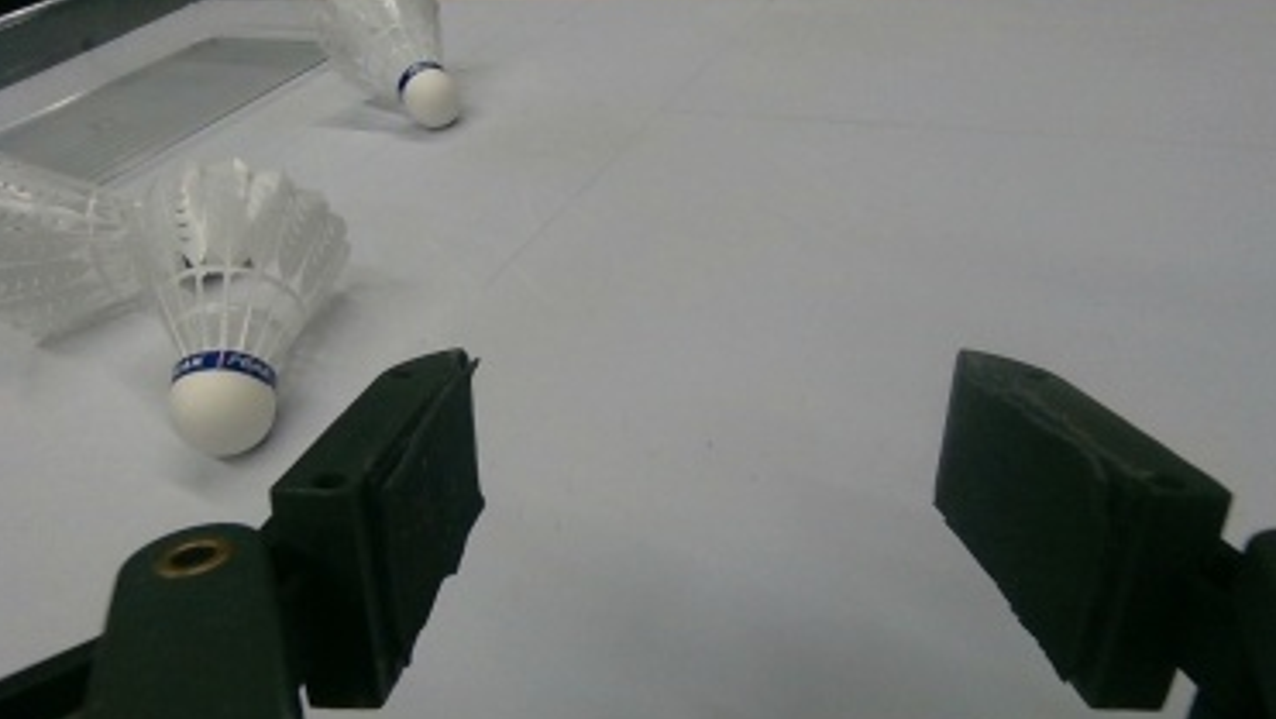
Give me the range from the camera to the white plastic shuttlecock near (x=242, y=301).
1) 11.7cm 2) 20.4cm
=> 2
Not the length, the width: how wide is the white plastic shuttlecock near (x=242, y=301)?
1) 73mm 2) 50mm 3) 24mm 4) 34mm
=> 2
